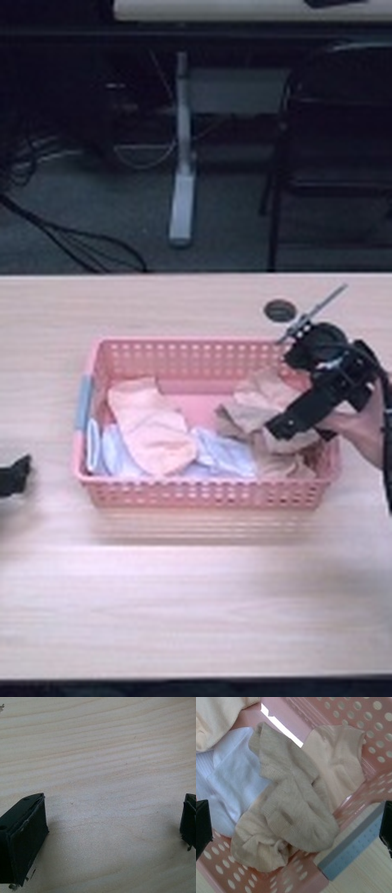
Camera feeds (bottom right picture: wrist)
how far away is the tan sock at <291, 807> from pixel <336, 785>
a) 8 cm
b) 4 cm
a
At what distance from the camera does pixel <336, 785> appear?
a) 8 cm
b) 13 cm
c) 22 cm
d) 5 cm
c
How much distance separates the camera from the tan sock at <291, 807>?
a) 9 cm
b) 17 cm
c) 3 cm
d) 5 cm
b
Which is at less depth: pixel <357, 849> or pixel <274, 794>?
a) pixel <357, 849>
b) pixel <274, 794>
a
